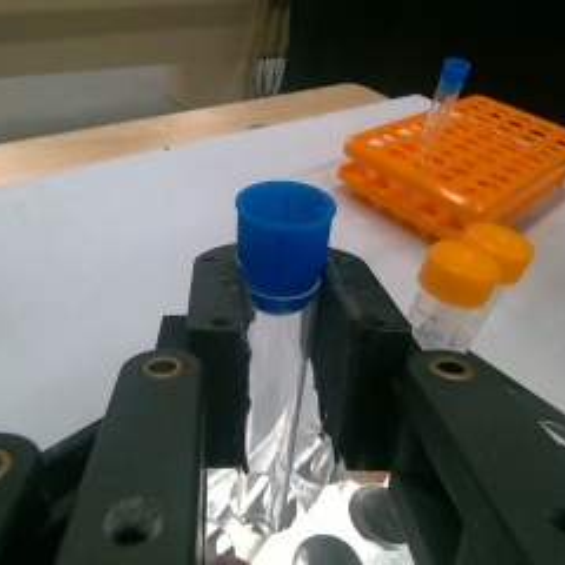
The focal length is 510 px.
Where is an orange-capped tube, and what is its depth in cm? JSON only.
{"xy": [460, 271], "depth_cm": 14.3}
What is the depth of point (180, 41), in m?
1.67
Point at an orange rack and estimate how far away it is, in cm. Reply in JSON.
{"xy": [504, 156], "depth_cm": 42.2}
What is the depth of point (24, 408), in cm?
23.5
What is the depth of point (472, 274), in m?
0.14
